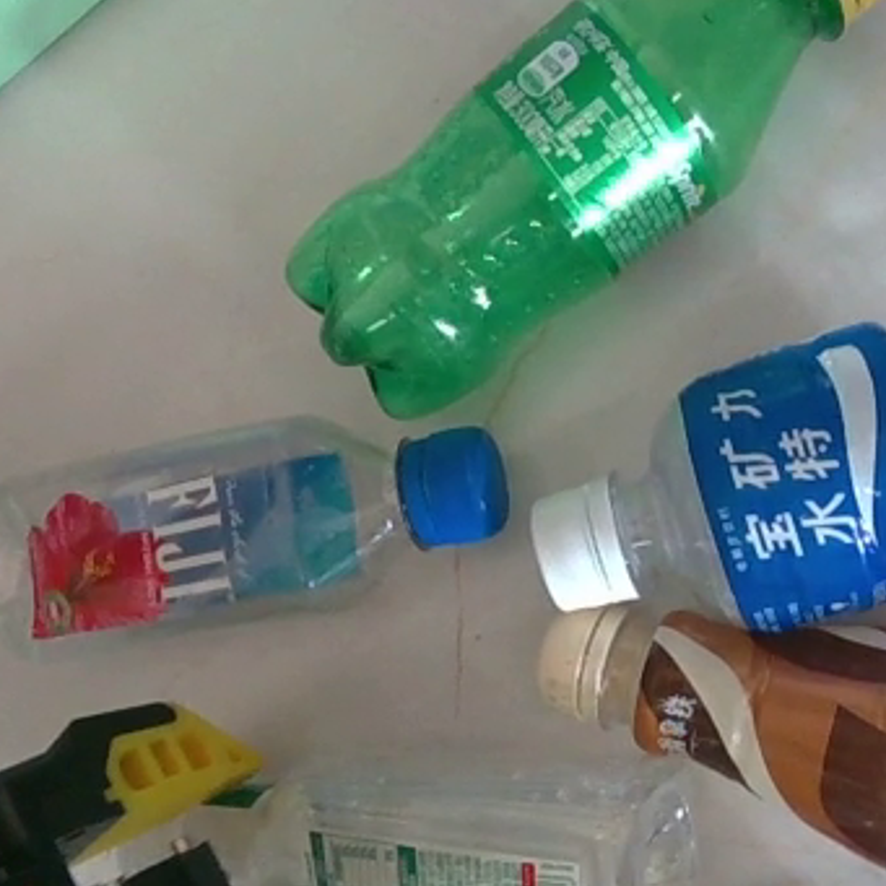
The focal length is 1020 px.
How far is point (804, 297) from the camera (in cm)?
26.7
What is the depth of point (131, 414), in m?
0.349
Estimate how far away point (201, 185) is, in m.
0.340
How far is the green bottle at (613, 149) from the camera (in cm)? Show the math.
Real size ≈ 5.6 cm
Edge pixels: (524, 45), (679, 227)
Size in the image = √((679 - 524)² + (227 - 45)²) = 239 px
Depth = focal length · real size / size in the image = 1020 · 5.6 / 239 = 23.9 cm
